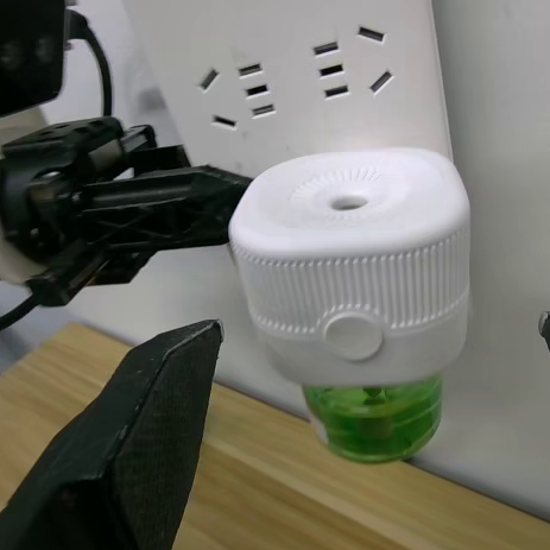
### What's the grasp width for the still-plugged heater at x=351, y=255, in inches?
2.0 in.

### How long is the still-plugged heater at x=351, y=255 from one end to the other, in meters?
0.098 m.

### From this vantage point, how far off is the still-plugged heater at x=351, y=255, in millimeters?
94 mm.

